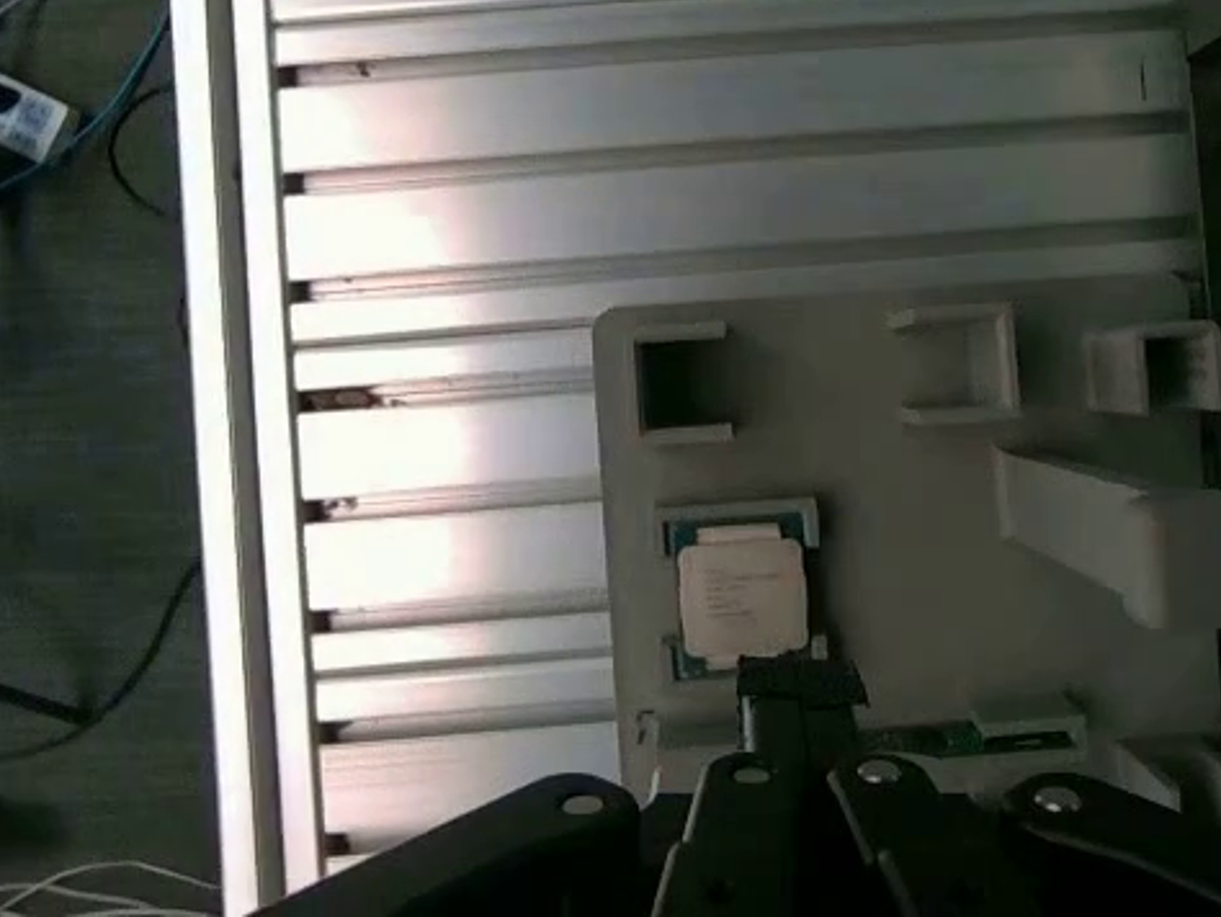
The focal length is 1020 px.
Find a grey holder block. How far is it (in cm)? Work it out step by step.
Position in the image: (1181, 555)
Endpoints: (1118, 595), (1140, 479)
Span in the image = √((1140 - 1118)² + (595 - 479)²) = 118 px
True span ≈ 2.9 cm
Depth = focal length · true span / span in the image = 1020 · 2.9 / 118 = 25.1 cm
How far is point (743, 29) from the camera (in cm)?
37.7
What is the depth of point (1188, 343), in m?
0.340
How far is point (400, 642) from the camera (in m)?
0.366
